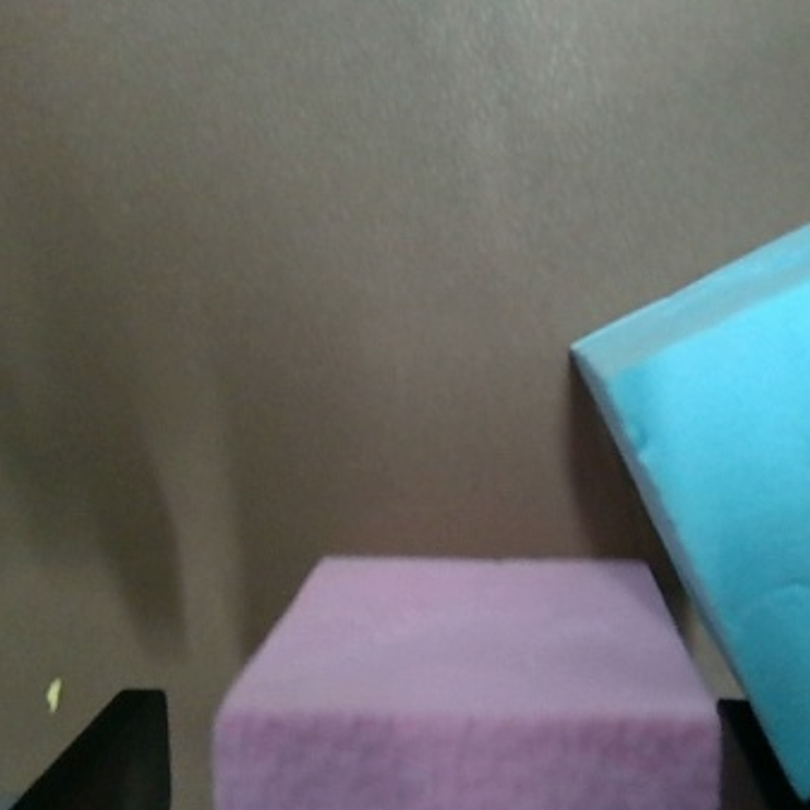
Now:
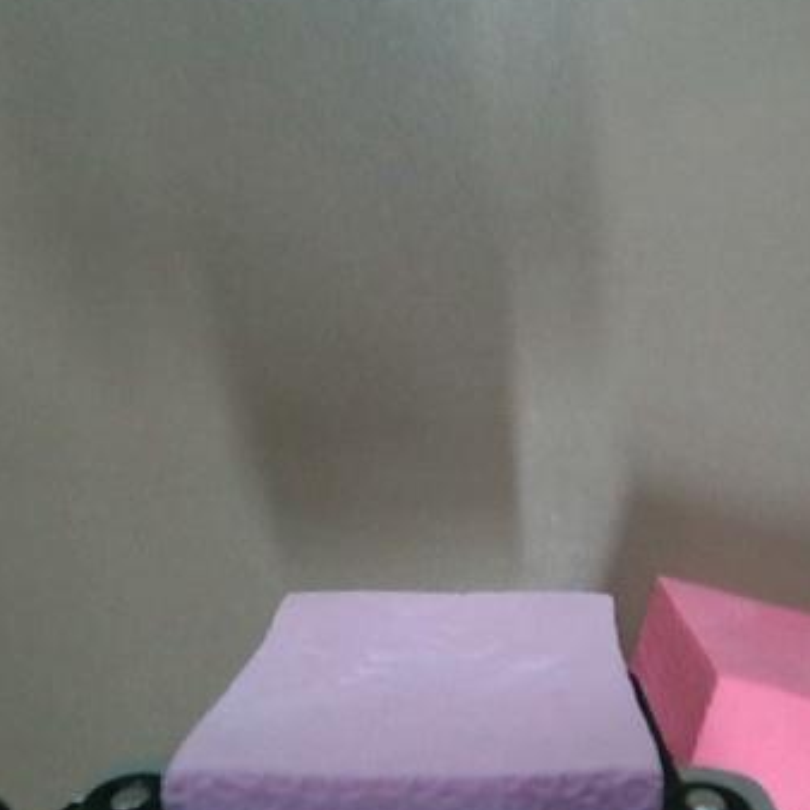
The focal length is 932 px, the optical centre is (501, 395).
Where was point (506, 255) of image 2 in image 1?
out of view
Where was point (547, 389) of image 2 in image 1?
out of view
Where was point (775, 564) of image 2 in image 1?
out of view
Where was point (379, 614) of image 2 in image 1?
moved
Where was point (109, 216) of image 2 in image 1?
out of view
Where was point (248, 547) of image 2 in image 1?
out of view
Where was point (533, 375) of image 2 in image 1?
out of view
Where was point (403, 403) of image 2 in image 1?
out of view
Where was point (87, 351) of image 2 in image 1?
out of view
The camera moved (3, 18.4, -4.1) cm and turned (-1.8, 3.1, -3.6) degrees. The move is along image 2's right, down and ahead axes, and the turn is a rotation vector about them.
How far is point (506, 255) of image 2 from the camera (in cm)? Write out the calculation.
In image 1: out of view, so can't triangulate
Depth ~ 23.3 cm
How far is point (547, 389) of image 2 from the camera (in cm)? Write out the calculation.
In image 1: out of view, so can't triangulate
Depth ~ 23.9 cm
